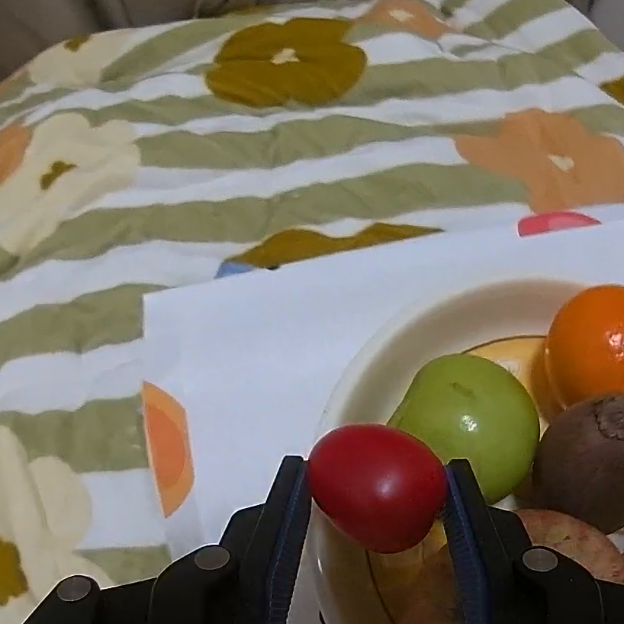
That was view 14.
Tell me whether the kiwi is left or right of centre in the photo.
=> Right.
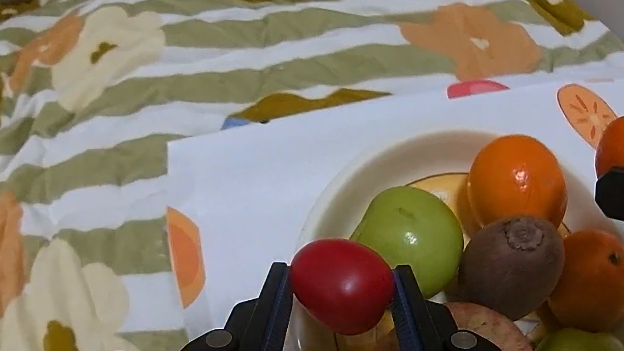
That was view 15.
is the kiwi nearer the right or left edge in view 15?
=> Right.
